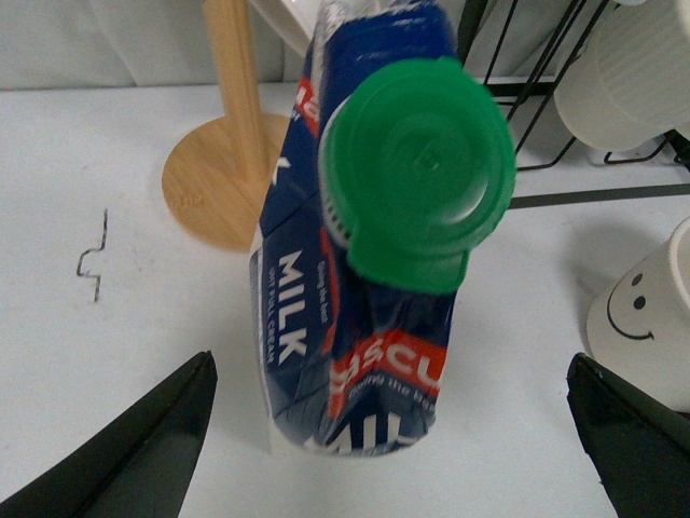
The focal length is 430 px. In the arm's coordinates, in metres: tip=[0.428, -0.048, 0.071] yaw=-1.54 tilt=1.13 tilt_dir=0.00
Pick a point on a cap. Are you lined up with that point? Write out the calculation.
Cap: pixel (416, 173)
Going straight down, the gripper lands at: (382, 356)
Gap right in the image: about -0.003 m
Gap up in the image: about 0.005 m
Image right, in the arm's axes = (cos(yaw), sin(yaw)) = (cos(-1.54), sin(-1.54)) = (0.031, -1.000)
Image up, in the arm's axes = (-sin(yaw), cos(yaw)) = (1.000, 0.031)
Move = gap right * image right + gap up * image up = -0.003 * (0.031, -1.000) + 0.005 * (1.000, 0.031) = (0.005, 0.003) m
New position = tip + move = (0.428, -0.048) + (0.005, 0.003) = (0.433, -0.045) m
Distance to move = sqrt(0.005^2 + 0.003^2) = 0.006 m
Lined up (within 0.02 m)? 0.006 < 0.02, so yes
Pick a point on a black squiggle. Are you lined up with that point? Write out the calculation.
Black squiggle: pixel (104, 234)
Going straight down, the gripper lands at: (382, 356)
Gap right in the image: about -0.162 m
Gap up in the image: about 0.140 m
Image right, in the arm's axes = (cos(yaw), sin(yaw)) = (cos(-1.54), sin(-1.54)) = (0.031, -1.000)
Image up, in the arm's axes = (-sin(yaw), cos(yaw)) = (1.000, 0.031)
Move = gap right * image right + gap up * image up = -0.162 * (0.031, -1.000) + 0.140 * (1.000, 0.031) = (0.135, 0.166) m
New position = tip + move = (0.428, -0.048) + (0.135, 0.166) = (0.563, 0.118) m
Distance to move = sqrt(0.135^2 + 0.166^2) = 0.214 m
Lined up (within 0.02 m)? 0.214 >= 0.02, so no
